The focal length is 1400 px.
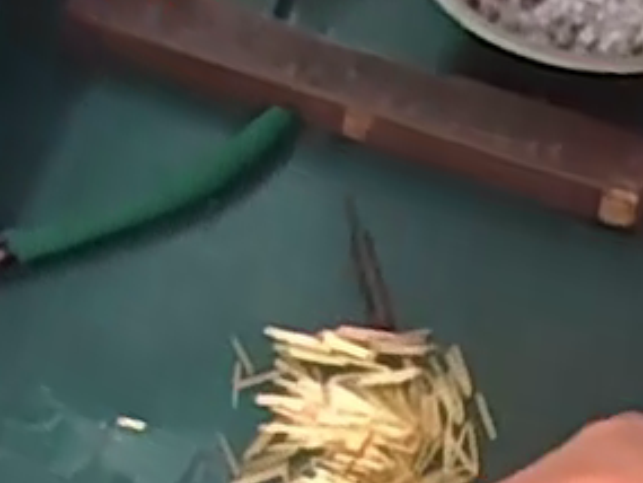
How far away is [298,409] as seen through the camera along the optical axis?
0.376 meters

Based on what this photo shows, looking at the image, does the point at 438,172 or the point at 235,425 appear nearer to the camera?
the point at 235,425

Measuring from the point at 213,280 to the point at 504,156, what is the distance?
0.318ft

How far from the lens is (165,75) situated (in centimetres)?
46.3

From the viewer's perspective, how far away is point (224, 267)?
413 millimetres

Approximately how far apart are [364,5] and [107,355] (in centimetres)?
20.2

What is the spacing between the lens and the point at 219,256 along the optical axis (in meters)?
0.416

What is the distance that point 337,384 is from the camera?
38.1 cm

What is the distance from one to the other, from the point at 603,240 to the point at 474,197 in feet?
0.140

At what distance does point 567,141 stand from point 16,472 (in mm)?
189

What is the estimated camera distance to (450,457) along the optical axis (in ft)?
1.188

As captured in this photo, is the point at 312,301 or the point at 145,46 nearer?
the point at 312,301

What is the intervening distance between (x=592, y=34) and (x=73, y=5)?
0.175m

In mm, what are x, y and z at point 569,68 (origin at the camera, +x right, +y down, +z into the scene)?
(75, -52, 423)

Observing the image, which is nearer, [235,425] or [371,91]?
[235,425]

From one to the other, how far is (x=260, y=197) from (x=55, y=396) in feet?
0.316

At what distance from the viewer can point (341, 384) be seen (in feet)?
1.250

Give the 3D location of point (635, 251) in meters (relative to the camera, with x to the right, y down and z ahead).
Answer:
(0.094, 0.003, 0.414)

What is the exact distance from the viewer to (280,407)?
1.236 ft

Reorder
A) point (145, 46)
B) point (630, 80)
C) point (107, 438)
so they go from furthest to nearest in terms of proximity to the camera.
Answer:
point (145, 46), point (630, 80), point (107, 438)

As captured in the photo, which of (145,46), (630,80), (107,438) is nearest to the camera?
(107,438)

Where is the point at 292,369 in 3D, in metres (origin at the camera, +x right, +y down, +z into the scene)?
(-0.008, 0.035, 0.385)

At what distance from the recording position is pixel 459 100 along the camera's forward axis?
0.436 metres
